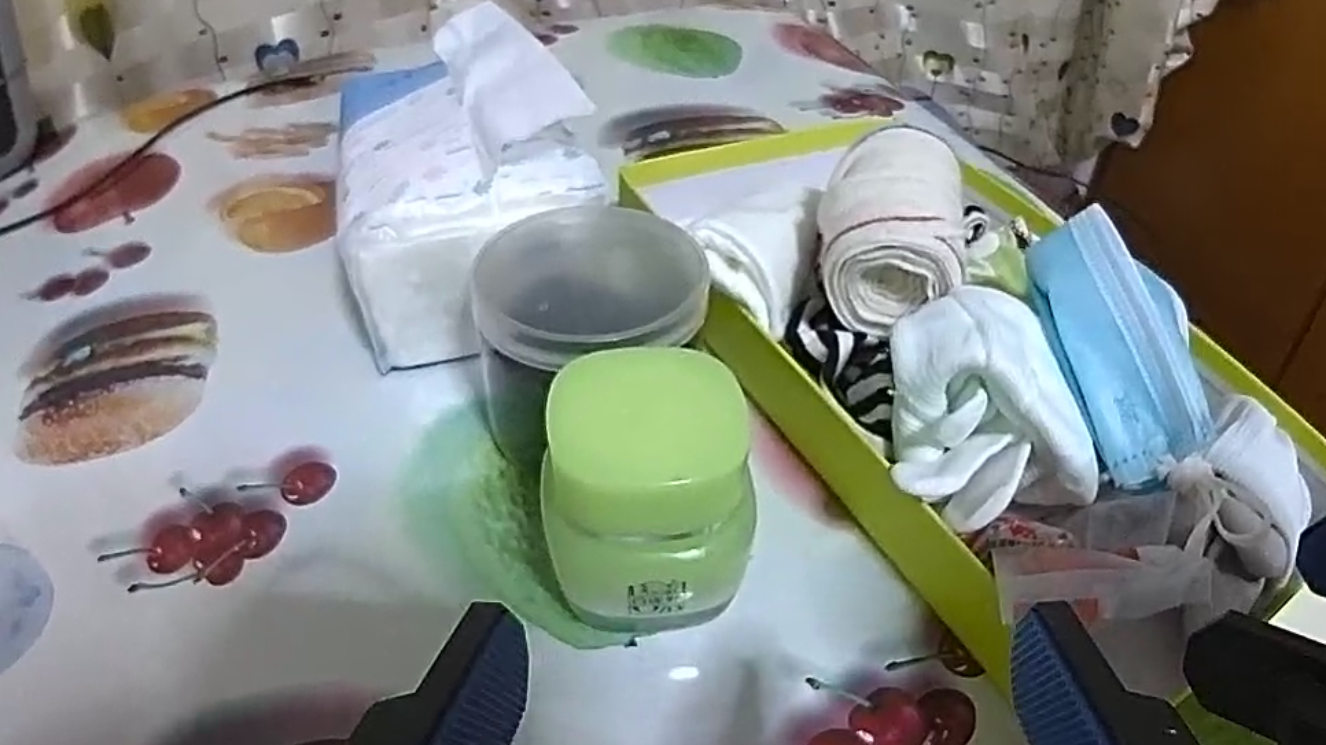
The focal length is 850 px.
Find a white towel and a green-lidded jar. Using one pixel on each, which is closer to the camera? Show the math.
White towel: pixel (892, 206), depth ≈ 25.4 cm
Green-lidded jar: pixel (648, 504), depth ≈ 18.5 cm
Compare the depths: 18.5 < 25.4
Answer: green-lidded jar
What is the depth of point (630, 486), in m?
0.182
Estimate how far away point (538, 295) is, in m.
0.226
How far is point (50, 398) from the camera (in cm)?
24.5
